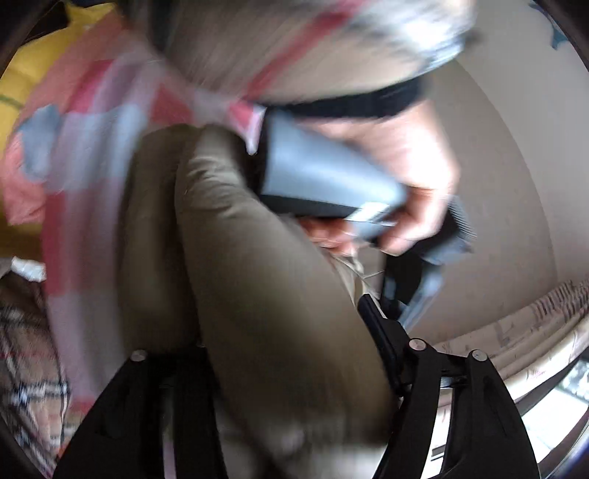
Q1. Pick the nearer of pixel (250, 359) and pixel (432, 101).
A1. Pixel (250, 359)

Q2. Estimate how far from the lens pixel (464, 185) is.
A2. 1.27 m

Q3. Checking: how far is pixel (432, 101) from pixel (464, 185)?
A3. 0.82 m

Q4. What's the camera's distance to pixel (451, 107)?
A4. 1.36 m

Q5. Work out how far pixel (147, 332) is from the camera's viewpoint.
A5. 0.08 m

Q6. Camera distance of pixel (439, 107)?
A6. 1.38 m

